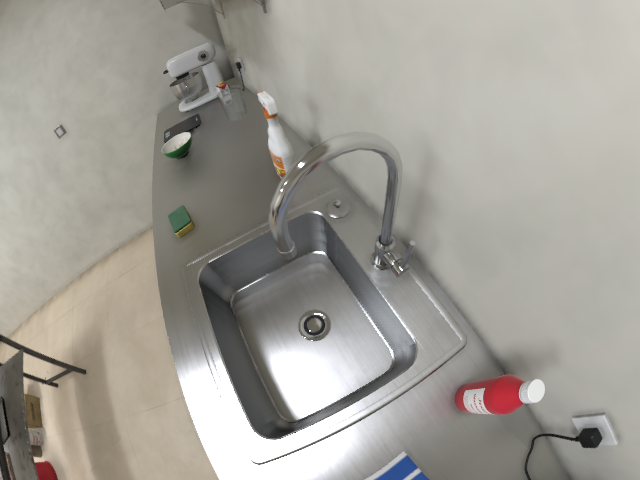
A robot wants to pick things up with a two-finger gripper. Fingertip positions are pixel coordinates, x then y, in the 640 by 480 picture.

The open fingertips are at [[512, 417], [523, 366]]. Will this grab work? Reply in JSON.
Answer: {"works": true}

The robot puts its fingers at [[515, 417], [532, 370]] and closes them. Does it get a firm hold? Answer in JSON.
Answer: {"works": true}

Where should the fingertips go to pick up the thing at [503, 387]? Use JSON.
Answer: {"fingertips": [[517, 418], [522, 367]]}

